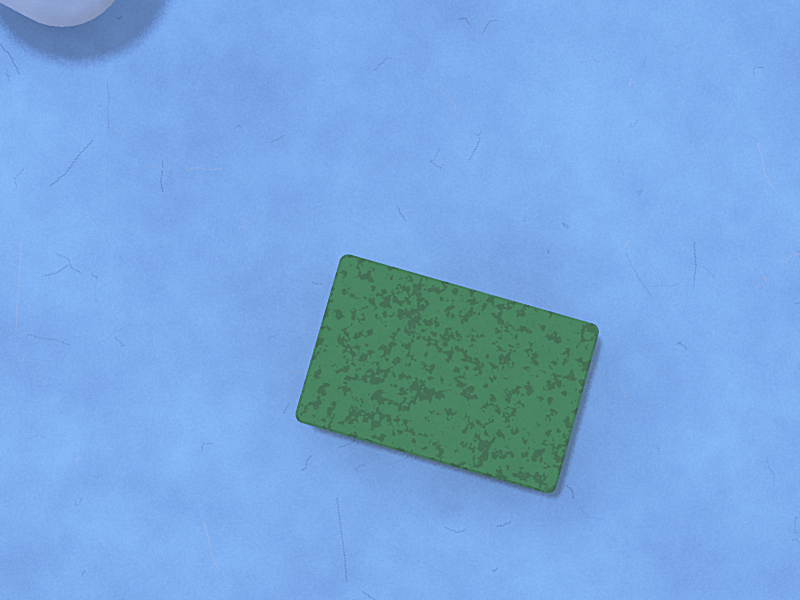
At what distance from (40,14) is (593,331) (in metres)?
0.248

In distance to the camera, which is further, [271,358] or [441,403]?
[271,358]

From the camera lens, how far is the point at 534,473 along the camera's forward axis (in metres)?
0.508

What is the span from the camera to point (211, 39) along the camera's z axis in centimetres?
55.3

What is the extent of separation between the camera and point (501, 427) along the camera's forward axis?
509mm

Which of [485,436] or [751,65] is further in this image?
[751,65]

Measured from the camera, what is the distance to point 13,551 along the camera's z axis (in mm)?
539

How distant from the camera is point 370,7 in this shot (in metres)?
0.554

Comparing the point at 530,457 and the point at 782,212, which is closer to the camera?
the point at 530,457

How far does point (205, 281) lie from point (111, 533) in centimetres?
10.8

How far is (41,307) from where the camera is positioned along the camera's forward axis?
0.546 metres

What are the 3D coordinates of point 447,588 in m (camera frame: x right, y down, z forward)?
(0.019, 0.116, 0.538)

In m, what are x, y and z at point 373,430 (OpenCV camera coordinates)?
(-0.010, 0.050, 0.509)

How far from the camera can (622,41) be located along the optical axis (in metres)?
0.553

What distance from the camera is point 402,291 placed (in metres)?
0.512

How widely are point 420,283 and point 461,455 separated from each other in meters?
0.067

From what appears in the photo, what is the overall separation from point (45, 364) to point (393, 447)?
14.9 centimetres

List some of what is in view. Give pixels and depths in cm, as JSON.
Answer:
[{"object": "sponge", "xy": [447, 373], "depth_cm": 51.0}]
